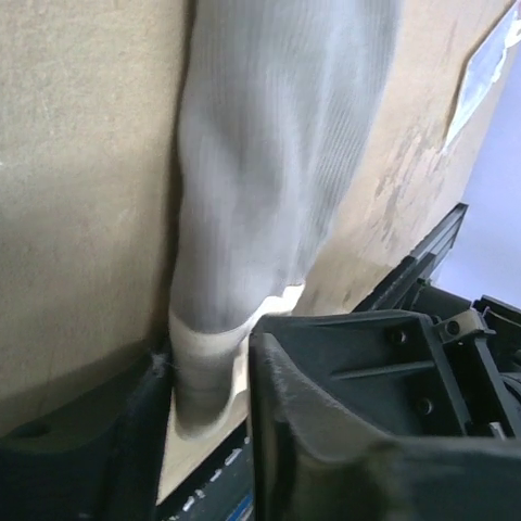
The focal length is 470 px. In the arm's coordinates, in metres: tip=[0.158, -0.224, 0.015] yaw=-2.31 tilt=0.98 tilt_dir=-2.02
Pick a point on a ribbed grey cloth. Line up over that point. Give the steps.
Ribbed grey cloth: at (289, 60)
Where the gripper would land: (219, 343)
Offset right in the picture ≈ 0.024 m
Offset up in the picture ≈ 0.081 m
Picture right, in the arm's axes = (cos(yaw), sin(yaw)) = (cos(-2.31), sin(-2.31)) = (-0.674, -0.739)
Picture up, in the arm's axes = (-sin(yaw), cos(yaw)) = (0.739, -0.674)
Move = offset right × picture right + offset up × picture up = 0.024 × (-0.674, -0.739) + 0.081 × (0.739, -0.674) = (0.044, -0.072) m
Goal = tip + move = (0.158, -0.224) + (0.044, -0.072) = (0.202, -0.296) m
Distance to move = √(0.044² + (-0.072)²) = 0.084 m
Already lined up (within 0.02 m)? 0.084 ≥ 0.02, so no
